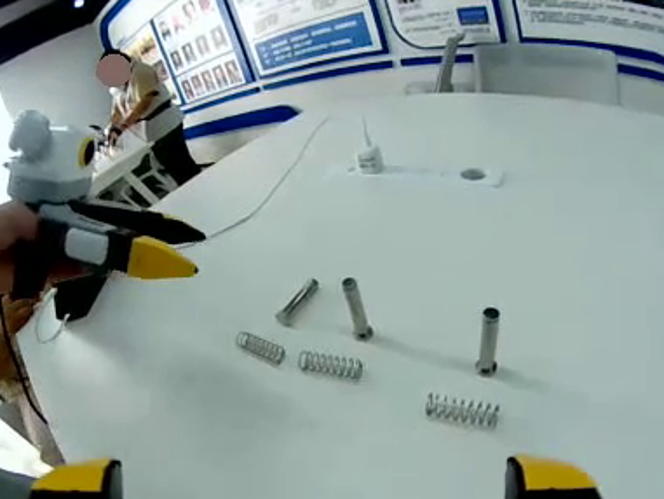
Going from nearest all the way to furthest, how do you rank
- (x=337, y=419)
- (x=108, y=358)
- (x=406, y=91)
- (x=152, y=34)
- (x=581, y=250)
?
1. (x=337, y=419)
2. (x=581, y=250)
3. (x=108, y=358)
4. (x=406, y=91)
5. (x=152, y=34)

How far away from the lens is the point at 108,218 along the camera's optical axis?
0.905ft

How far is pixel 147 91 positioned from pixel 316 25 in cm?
121.9

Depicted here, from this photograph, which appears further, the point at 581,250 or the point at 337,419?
the point at 581,250

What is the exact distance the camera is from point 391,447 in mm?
214

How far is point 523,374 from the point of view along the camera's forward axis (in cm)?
23.0

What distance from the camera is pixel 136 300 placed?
461mm

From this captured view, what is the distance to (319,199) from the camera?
1.826ft

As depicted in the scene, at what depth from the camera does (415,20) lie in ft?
6.11

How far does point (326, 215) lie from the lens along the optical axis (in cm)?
50.9

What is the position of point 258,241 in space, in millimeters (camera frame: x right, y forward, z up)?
(-100, 498, 12)

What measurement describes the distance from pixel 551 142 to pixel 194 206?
694 millimetres

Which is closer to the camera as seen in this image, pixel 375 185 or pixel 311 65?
pixel 375 185

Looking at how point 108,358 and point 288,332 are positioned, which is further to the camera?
point 108,358

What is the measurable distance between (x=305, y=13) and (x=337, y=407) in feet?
8.69

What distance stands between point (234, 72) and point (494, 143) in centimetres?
290.3

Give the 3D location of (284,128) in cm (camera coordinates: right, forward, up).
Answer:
(-13.8, 106.4, 36.9)

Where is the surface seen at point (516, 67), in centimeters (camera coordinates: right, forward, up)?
(51.2, 83.9, 51.9)

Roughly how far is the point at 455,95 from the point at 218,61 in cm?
268.0

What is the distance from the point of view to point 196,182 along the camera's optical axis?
2.785 ft

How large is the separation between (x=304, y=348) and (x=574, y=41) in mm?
2103

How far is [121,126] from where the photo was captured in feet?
6.59

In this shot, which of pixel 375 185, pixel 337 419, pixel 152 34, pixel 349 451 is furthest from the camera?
pixel 152 34
